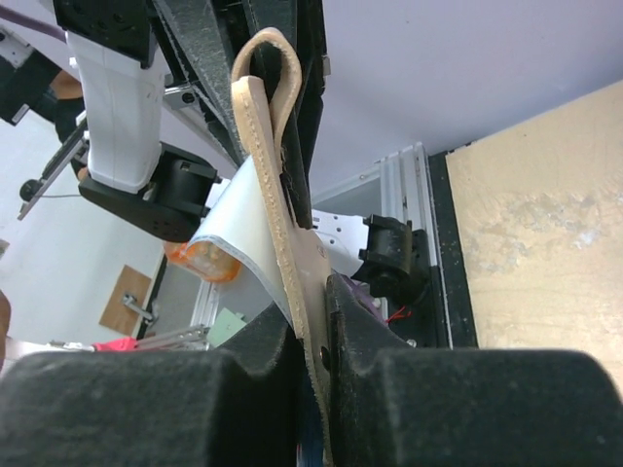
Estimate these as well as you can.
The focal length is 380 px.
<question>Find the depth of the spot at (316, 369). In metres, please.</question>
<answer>0.097m.</answer>
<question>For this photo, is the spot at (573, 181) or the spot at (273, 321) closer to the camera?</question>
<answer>The spot at (273, 321).</answer>
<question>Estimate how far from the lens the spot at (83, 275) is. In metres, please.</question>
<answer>2.476m.</answer>
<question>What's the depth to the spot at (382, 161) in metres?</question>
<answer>0.761m.</answer>
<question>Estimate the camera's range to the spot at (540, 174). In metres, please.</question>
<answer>0.542m.</answer>
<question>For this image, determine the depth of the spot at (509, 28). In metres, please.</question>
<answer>0.523m.</answer>
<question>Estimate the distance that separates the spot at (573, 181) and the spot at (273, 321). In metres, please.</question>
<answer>0.552m.</answer>
